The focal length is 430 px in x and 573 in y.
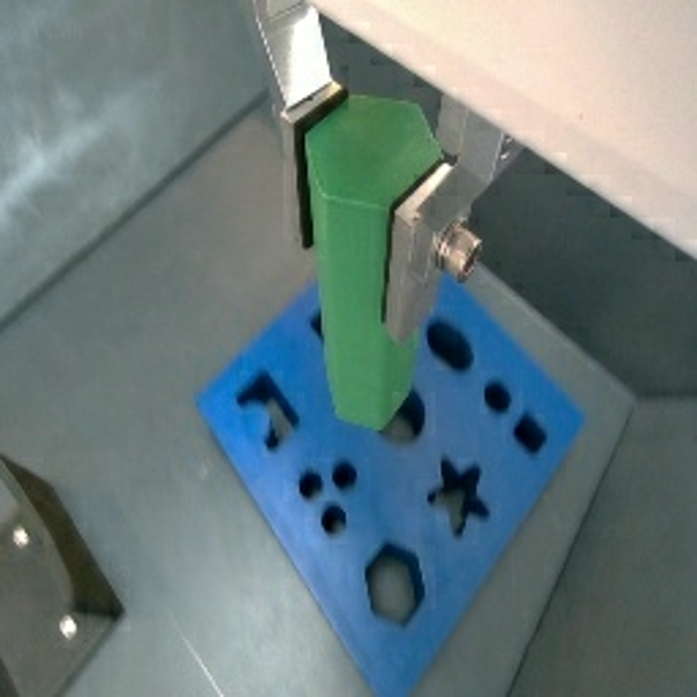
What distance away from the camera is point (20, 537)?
13.89 inches

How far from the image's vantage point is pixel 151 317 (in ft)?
1.446

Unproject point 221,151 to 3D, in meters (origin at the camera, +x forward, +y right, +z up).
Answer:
(0.526, -0.147, 0.184)

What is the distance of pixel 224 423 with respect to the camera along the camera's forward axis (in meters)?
0.345

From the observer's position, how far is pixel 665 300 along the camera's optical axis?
0.347 metres

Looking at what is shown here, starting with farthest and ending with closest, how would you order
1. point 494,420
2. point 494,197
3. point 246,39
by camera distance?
1. point 246,39
2. point 494,197
3. point 494,420

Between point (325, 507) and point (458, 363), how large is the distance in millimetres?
161

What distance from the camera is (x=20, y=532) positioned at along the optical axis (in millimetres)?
355

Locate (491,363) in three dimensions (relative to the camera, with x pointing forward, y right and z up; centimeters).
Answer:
(36.1, 12.8, -1.0)

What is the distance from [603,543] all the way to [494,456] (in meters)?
0.101

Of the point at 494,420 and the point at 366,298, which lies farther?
the point at 494,420

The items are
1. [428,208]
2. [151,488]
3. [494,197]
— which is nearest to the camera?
[428,208]

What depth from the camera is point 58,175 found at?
45.4cm

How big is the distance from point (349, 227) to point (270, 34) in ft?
0.155

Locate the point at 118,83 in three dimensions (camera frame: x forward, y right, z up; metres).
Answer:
(0.476, -0.251, 0.225)

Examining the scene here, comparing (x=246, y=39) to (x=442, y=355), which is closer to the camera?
(x=442, y=355)

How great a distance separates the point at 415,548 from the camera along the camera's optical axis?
308mm

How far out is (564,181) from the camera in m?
0.365

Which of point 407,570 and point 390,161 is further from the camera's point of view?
point 407,570

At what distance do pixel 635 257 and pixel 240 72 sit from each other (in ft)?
1.549

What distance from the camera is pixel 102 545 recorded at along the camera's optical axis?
359mm

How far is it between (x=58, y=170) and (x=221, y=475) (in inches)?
12.27

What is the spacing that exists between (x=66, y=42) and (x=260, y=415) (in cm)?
37.9
